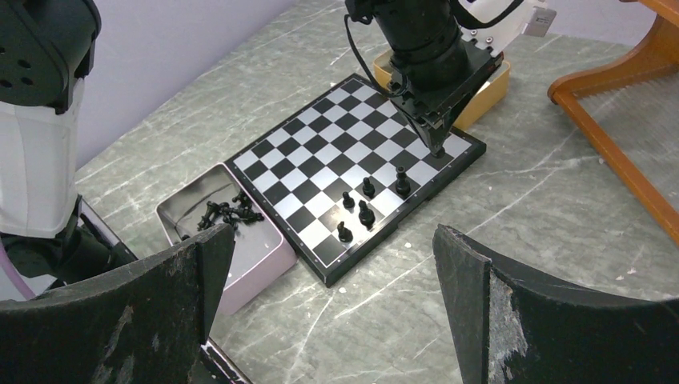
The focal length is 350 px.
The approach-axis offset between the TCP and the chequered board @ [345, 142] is 0.312 meters.
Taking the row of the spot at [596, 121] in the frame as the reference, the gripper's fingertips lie below it.
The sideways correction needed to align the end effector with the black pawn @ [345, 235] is 0.005 meters to the right.
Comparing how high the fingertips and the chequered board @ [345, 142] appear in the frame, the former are lower.
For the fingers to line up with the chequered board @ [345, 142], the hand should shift 0.004 meters to the right.
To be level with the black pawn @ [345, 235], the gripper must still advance 0.147 meters.
